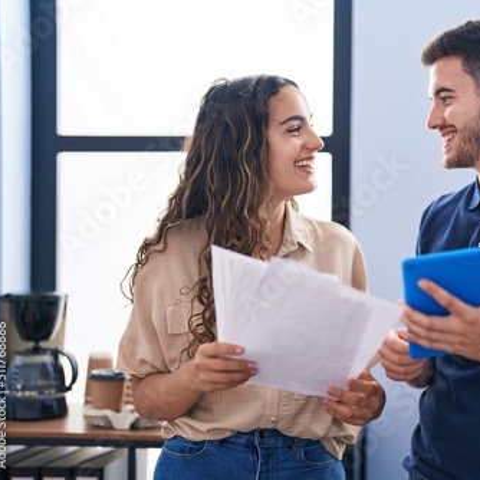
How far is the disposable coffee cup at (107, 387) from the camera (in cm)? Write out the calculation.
Edges: (107, 368), (107, 409)
Actual span: about 12.9 cm
Span in pixels = 409 - 368 = 41 px
Focal length: about 690 px
Depth = focal length * actual span / span in pixels = 690 * 12.9 / 41 = 217.1 cm
